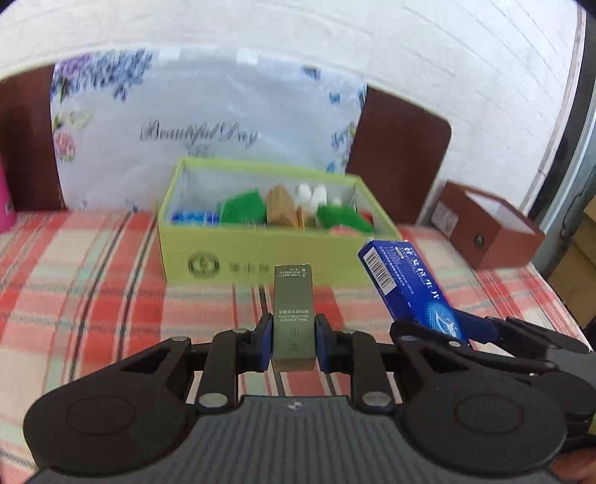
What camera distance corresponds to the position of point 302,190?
16.15 inches

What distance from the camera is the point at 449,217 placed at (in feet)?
1.71

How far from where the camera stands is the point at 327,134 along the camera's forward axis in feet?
1.30

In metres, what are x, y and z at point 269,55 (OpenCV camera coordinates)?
(-0.034, -0.275, 0.315)

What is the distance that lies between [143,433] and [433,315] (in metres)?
0.18

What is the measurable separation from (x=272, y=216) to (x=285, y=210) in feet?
0.06

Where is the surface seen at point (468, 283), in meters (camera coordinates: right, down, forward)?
(0.315, 0.057, 0.426)

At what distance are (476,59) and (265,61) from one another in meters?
0.42

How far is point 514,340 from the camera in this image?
151 mm

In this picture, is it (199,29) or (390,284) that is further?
(199,29)

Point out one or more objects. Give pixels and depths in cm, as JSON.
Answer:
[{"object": "slim olive-grey carton", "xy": [292, 317], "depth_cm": 13.9}]

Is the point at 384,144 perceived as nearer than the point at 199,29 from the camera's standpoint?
No

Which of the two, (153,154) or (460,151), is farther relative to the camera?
(460,151)

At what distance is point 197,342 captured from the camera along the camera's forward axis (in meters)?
0.25

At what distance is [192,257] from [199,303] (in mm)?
51

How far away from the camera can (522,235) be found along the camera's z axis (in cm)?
42.5

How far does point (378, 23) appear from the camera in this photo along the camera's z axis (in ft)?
1.01

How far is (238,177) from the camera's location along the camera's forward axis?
38.8cm
